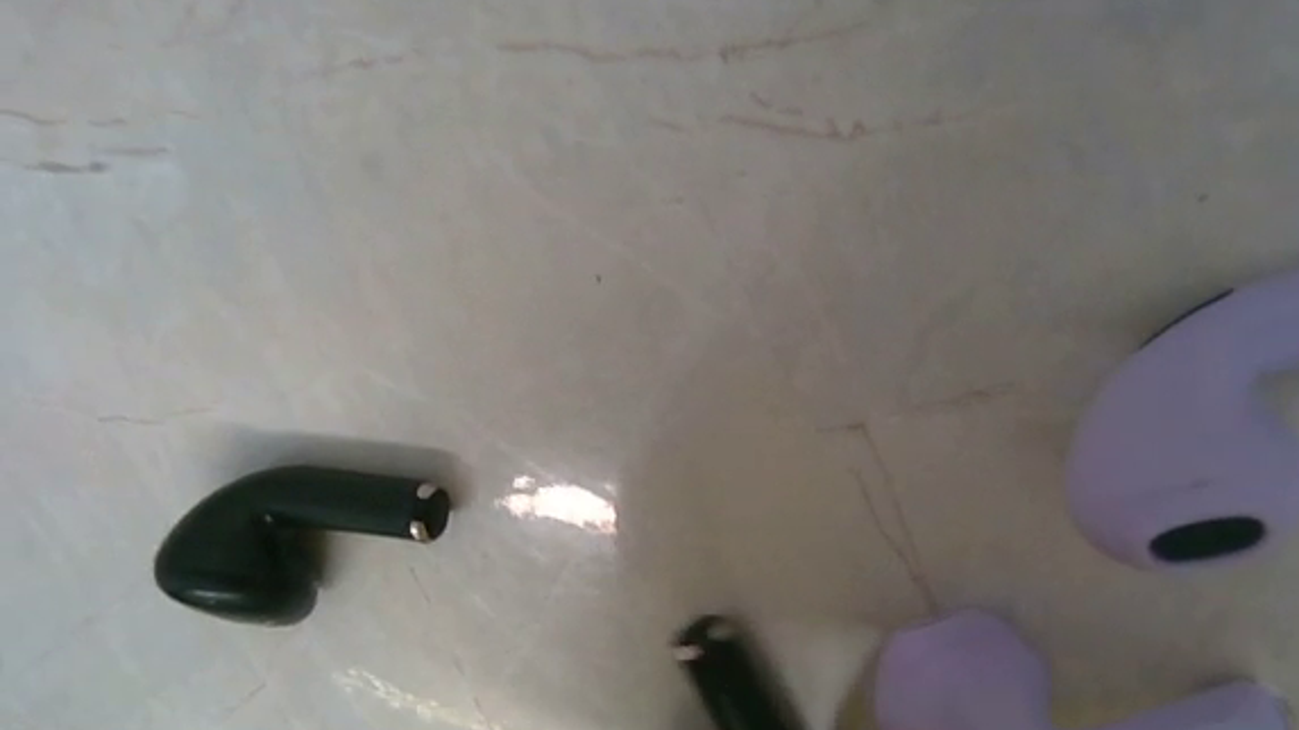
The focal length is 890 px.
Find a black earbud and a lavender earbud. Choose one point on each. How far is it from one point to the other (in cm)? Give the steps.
Black earbud: at (239, 561), depth ≈ 9.2 cm
Lavender earbud: at (1186, 474), depth ≈ 5.6 cm
Difference in the image plane ≈ 8.0 cm
Depth difference = 9.2 - 5.6 = 3.6 cm
Distance = √(difference in the image plane² + depth difference²) = √(8.0² + 3.6²) = 8.8 cm
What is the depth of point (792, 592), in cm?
8.5
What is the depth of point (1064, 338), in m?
0.068
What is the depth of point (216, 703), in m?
0.117
